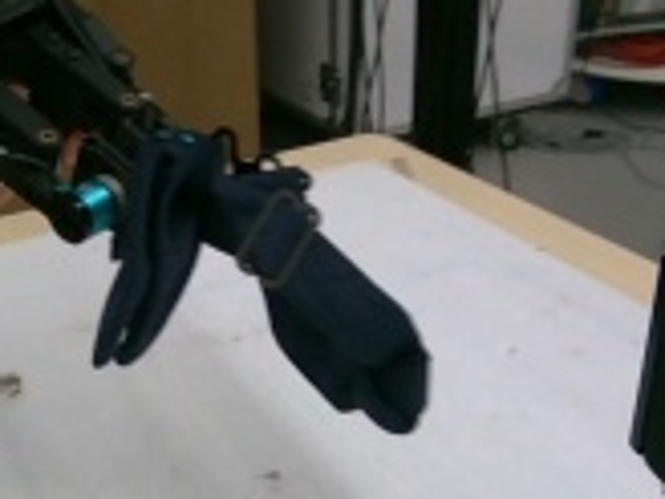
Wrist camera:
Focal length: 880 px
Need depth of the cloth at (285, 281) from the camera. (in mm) 211 mm
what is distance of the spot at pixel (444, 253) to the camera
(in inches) 22.9 in
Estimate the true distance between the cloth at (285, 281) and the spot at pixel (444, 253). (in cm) 38.0 cm
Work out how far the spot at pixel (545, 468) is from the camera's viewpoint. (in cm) 39.9 cm
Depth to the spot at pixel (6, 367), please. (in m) 0.459 m
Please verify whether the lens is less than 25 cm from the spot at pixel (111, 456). No
